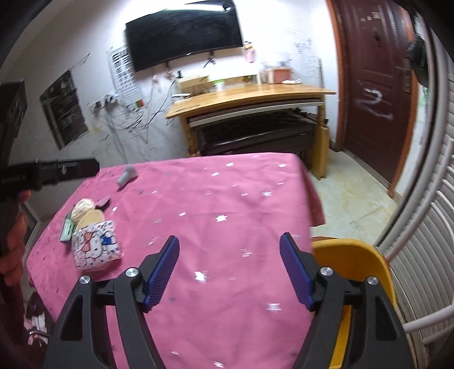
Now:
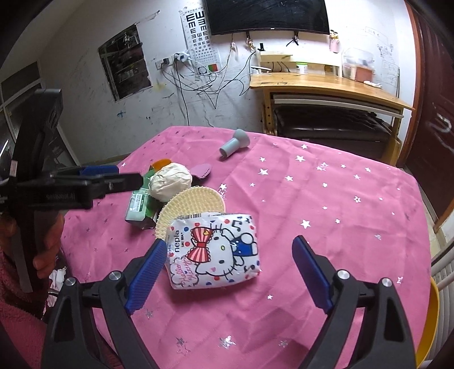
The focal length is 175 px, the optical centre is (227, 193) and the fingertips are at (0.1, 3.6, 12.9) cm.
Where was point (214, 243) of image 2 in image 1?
[92, 239]
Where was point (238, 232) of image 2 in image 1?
[103, 231]
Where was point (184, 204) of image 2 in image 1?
[84, 222]
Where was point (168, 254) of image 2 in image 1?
[74, 250]
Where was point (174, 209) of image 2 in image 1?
[80, 227]
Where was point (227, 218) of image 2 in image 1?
[99, 224]
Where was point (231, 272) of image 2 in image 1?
[101, 255]
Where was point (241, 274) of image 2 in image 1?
[106, 255]
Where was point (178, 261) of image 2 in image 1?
[78, 253]
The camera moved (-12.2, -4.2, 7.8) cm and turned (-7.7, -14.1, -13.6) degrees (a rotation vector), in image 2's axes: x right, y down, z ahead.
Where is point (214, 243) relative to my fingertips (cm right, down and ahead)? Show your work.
Same point in image 1: (92, 239)
Lens distortion: too large to triangulate
Depth by eye ≈ 13.1 cm
Right of the camera = (x - centre x) · depth / focal length = (214 - 227) · 13.1 / 175 = -1.0 cm
Down from the camera = (y - centre y) · depth / focal length = (243 - 193) · 13.1 / 175 = 3.7 cm
From the fingertips = (right, down, depth) - fingertips = (-1.0, 3.7, 13.1) - (0.1, 3.6, 12.9) = (-1.1, 0.1, 0.2) cm
Between the fingers? yes
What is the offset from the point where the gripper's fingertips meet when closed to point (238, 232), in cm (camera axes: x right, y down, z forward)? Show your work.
Same point in image 1: (103, 231)
Lens distortion: too large to triangulate
Depth by eye ≈ 13.6 cm
Right of the camera = (x - centre x) · depth / focal length = (238 - 227) · 13.6 / 175 = 0.9 cm
Down from the camera = (y - centre y) · depth / focal length = (232 - 193) · 13.6 / 175 = 3.0 cm
From the fingertips = (right, down, depth) - fingertips = (0.9, 3.0, 13.6) - (0.1, 3.6, 12.9) = (0.8, -0.6, 0.7) cm
Between the fingers? maybe
